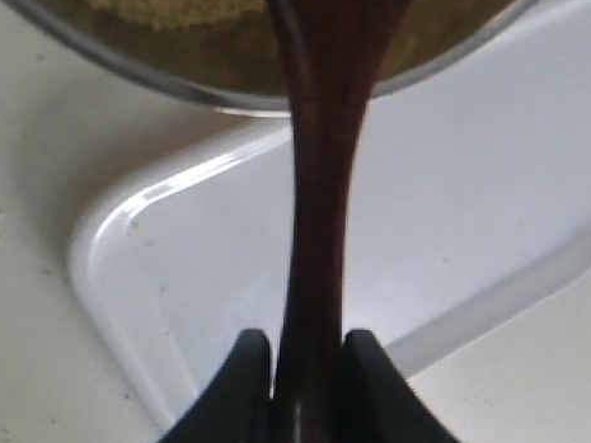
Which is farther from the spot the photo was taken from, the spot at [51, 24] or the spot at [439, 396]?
Probably the spot at [439, 396].
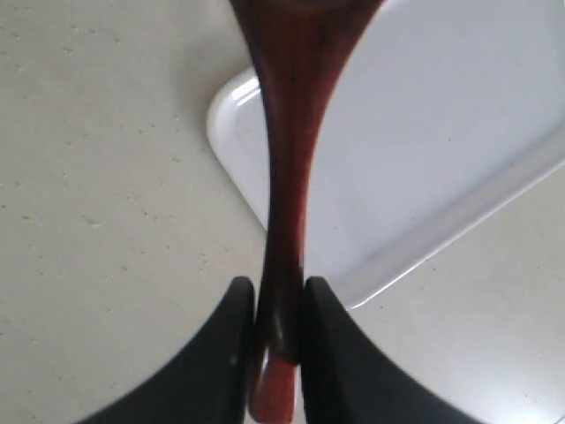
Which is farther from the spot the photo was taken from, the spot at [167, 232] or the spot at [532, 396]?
Probably the spot at [532, 396].
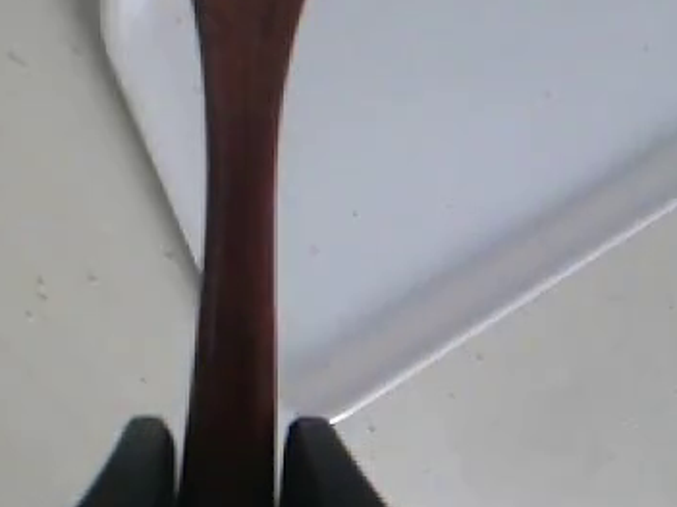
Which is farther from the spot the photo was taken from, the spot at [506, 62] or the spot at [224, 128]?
Probably the spot at [506, 62].
